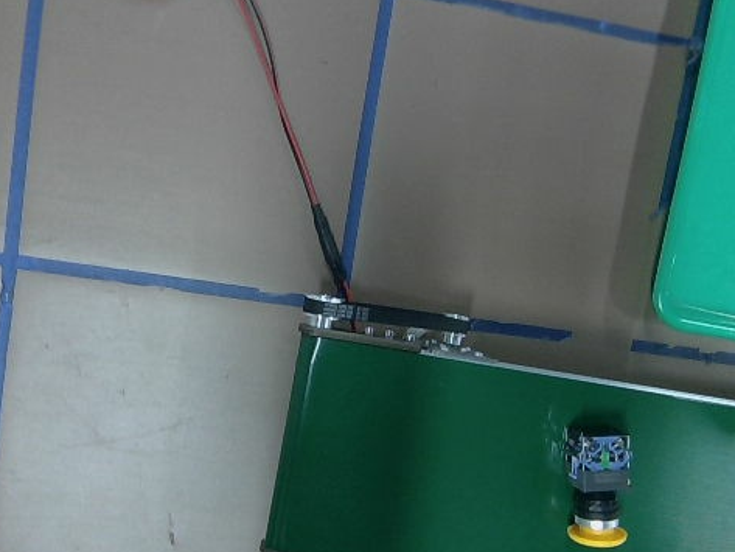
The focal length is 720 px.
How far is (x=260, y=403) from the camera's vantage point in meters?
0.54

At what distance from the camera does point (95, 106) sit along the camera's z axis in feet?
1.67

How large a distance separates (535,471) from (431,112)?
271 mm

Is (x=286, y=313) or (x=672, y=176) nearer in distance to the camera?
(x=286, y=313)

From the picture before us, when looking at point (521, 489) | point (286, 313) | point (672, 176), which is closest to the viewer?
point (521, 489)

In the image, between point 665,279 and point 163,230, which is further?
point 665,279

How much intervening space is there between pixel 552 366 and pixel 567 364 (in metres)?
0.01

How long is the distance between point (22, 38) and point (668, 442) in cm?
53.5

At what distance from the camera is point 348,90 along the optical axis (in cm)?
53.6

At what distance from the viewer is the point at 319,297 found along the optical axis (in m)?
0.47

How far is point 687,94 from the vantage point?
0.58m

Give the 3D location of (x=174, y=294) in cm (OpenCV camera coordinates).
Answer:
(-14.1, 1.4, 52.5)

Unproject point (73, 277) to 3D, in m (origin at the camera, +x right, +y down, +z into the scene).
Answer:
(-0.211, 0.001, 0.513)

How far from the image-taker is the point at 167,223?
52.1 cm

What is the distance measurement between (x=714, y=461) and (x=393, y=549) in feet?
0.80

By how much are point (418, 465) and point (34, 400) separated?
281 mm

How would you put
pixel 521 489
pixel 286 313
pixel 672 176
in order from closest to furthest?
pixel 521 489
pixel 286 313
pixel 672 176

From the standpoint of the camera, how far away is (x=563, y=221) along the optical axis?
1.865 ft

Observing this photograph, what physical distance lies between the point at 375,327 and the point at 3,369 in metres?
0.27

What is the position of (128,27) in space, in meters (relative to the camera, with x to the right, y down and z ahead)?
(-0.167, -0.173, 0.509)

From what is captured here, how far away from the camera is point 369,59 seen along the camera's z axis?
0.54 meters

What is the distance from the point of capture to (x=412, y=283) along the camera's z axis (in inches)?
21.75

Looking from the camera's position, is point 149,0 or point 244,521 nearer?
point 149,0
